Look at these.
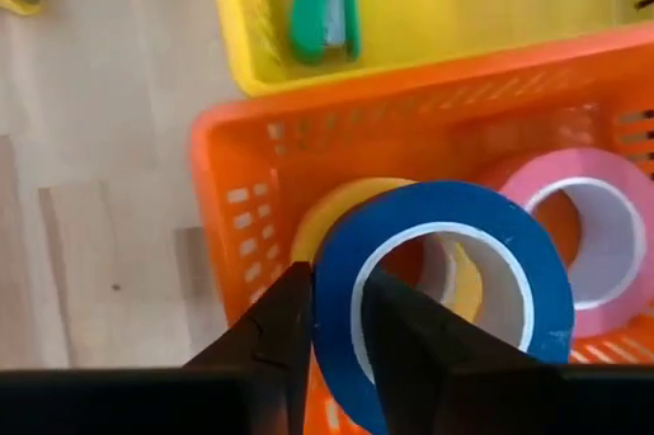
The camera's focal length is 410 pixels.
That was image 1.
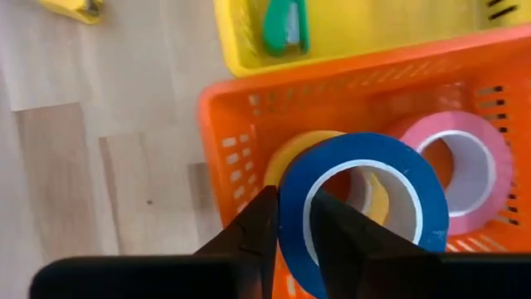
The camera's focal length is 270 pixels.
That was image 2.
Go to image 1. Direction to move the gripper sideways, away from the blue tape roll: left.
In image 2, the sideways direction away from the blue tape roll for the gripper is left.
